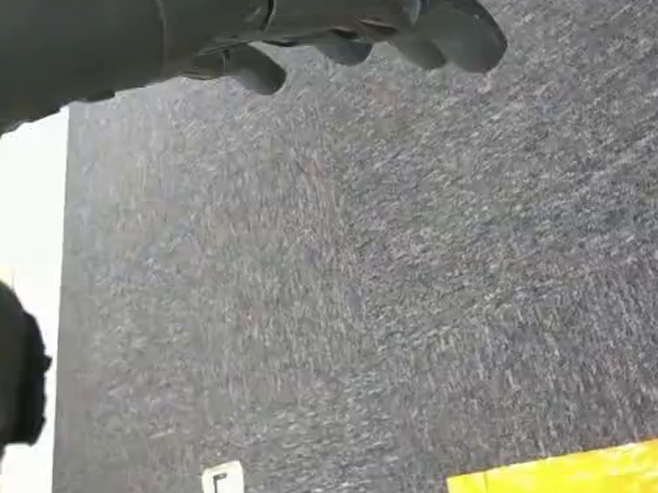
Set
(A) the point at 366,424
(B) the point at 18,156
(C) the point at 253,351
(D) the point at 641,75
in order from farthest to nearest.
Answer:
(B) the point at 18,156 > (C) the point at 253,351 > (A) the point at 366,424 > (D) the point at 641,75

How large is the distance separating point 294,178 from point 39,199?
1.155 meters

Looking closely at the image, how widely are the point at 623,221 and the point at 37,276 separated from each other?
1.635 m

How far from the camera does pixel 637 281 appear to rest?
51.1 cm

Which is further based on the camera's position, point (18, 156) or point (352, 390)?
point (18, 156)

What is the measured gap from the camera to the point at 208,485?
1.020 m

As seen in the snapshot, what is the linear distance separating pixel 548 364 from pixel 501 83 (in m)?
0.334

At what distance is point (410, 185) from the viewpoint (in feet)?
2.456

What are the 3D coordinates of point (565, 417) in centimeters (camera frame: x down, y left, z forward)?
(17.3, -23.8, 54.7)

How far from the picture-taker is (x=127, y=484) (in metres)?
1.238

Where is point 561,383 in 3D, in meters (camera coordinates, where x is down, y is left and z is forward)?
(0.140, -0.237, 0.555)

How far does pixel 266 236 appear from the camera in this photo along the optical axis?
0.980 m

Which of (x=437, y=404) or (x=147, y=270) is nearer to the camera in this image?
(x=437, y=404)

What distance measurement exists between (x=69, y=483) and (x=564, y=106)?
1.476 metres

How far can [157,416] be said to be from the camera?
118.3 centimetres

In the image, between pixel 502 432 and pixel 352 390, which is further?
pixel 352 390

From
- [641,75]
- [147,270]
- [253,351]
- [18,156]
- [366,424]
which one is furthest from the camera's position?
[18,156]

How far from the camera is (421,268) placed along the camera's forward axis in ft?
2.343

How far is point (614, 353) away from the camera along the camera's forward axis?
0.519 m

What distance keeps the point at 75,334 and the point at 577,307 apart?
1395 mm

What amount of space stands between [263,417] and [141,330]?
1.582ft

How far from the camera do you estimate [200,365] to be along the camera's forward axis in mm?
1089

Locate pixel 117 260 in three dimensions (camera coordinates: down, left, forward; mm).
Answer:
(36, 523, 1425)
